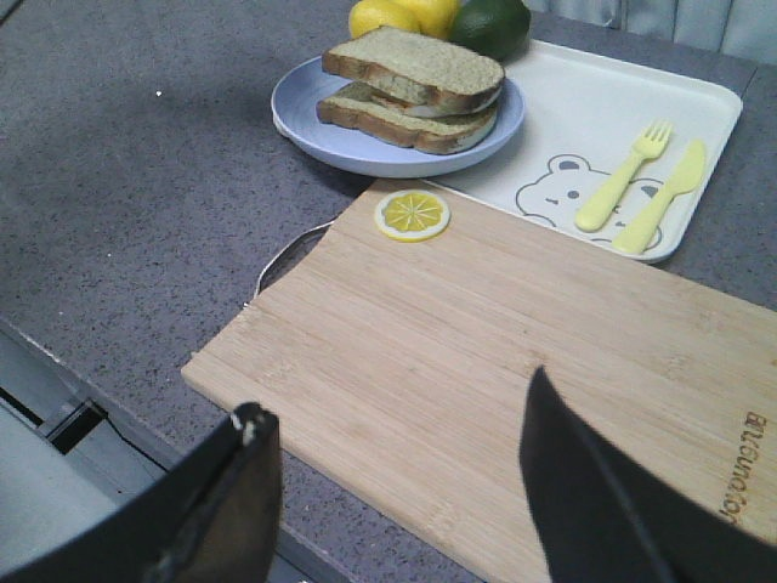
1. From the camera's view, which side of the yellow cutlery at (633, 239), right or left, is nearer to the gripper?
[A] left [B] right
A
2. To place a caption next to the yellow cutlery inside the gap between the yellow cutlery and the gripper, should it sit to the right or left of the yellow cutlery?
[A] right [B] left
B
